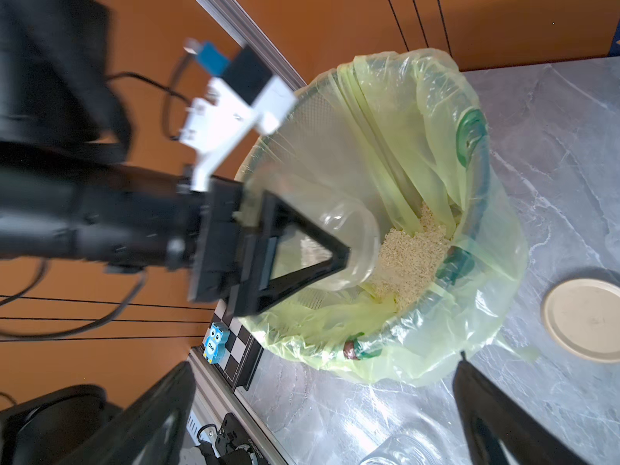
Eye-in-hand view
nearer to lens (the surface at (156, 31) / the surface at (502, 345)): the surface at (502, 345)
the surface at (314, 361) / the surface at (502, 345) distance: 28 cm
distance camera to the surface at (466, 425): 9 cm
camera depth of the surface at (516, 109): 38 cm
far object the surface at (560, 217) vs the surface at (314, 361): the surface at (560, 217)
